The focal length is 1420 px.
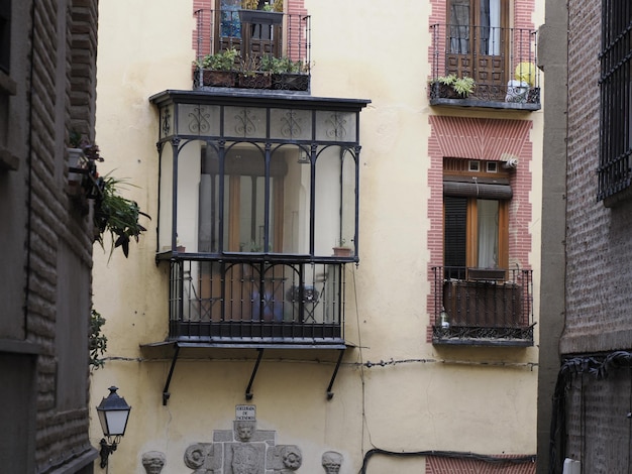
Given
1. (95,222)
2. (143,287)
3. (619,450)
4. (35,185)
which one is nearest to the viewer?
(35,185)

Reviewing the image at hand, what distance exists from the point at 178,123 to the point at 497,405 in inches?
244

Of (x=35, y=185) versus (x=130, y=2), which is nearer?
(x=35, y=185)

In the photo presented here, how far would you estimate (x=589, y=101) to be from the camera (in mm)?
11695

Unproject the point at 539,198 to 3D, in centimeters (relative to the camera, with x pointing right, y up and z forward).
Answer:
(339, 59, 2147)

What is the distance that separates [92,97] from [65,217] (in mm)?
2472

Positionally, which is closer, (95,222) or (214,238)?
(95,222)

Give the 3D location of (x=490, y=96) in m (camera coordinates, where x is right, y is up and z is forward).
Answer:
(2.60, 2.11, 21.16)

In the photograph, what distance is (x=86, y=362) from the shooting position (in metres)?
12.1

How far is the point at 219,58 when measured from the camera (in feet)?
66.3

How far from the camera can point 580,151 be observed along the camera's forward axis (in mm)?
11859

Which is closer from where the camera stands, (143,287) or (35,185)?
(35,185)

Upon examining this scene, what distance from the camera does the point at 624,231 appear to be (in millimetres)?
10367

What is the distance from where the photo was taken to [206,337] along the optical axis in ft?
64.9

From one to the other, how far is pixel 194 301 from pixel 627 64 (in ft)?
34.4

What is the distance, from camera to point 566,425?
39.1 ft

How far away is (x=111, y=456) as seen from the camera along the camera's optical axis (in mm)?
19547

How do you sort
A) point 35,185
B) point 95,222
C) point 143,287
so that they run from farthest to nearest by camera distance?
1. point 143,287
2. point 95,222
3. point 35,185

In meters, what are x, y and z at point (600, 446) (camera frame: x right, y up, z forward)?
(2.21, -1.63, 10.98)

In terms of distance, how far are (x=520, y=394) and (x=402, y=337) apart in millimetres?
1934

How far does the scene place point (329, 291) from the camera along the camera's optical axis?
2038 cm

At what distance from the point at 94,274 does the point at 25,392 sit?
39.9ft

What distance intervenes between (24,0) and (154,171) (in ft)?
40.7
